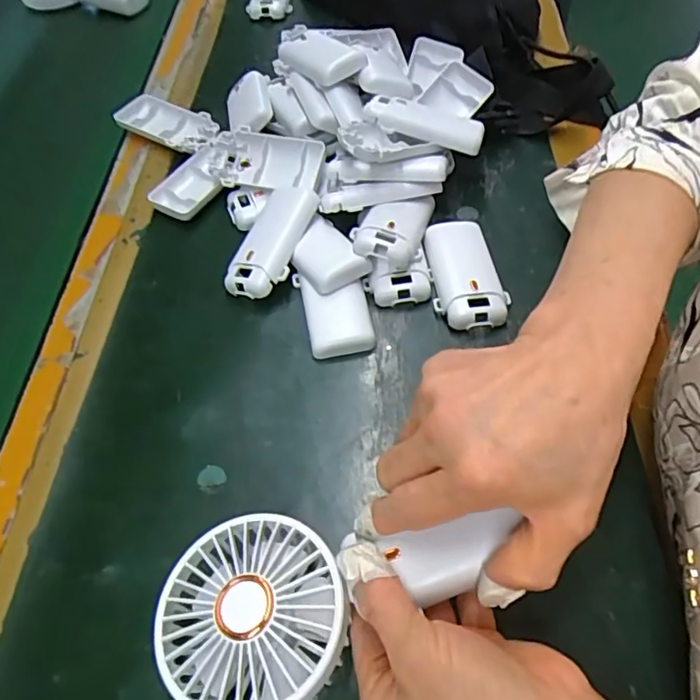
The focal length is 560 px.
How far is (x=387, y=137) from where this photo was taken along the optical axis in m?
0.425

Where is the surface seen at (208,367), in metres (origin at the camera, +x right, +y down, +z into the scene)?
(-0.095, 0.012, 0.374)

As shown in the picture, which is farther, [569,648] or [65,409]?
[65,409]

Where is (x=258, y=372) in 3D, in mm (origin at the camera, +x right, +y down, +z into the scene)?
(-61, 15, 370)

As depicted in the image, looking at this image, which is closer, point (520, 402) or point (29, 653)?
point (520, 402)

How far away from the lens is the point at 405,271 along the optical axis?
0.392 metres

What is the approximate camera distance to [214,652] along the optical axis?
245 mm

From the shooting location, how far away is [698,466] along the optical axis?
0.763 ft

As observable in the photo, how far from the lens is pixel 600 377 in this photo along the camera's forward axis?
218 millimetres

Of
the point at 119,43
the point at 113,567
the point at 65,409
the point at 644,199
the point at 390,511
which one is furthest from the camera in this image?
the point at 119,43

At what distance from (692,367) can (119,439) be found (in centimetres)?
31.3

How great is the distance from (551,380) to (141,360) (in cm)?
27.6

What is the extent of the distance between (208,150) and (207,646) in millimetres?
397

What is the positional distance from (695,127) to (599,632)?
25.6 cm

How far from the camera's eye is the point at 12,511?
327 mm

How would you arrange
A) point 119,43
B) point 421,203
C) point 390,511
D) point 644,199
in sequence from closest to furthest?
point 390,511
point 644,199
point 421,203
point 119,43

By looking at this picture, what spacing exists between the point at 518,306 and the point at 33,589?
342mm

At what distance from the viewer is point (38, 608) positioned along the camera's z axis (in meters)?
0.296

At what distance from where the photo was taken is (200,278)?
16.77 inches

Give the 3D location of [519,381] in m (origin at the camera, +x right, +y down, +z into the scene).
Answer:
(0.067, 0.012, 0.220)

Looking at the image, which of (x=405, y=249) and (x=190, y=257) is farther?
(x=190, y=257)

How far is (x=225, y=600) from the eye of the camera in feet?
0.817

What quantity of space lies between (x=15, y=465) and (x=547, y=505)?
31.0 cm
